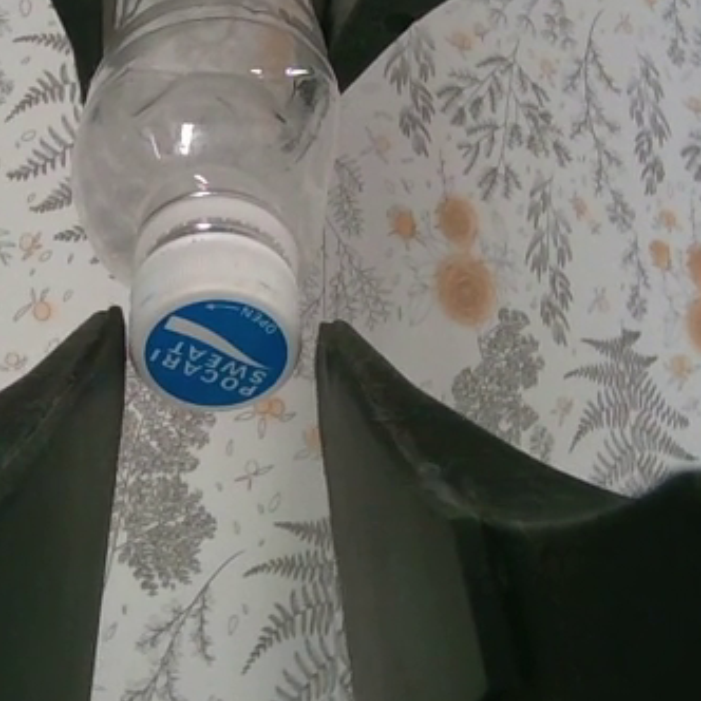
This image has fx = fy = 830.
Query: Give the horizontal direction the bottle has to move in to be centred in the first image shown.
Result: Right.
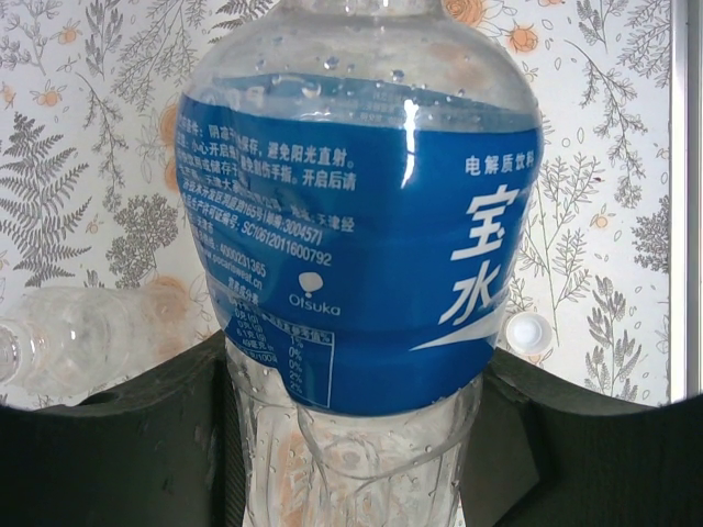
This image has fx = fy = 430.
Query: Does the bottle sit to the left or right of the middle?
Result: Left.
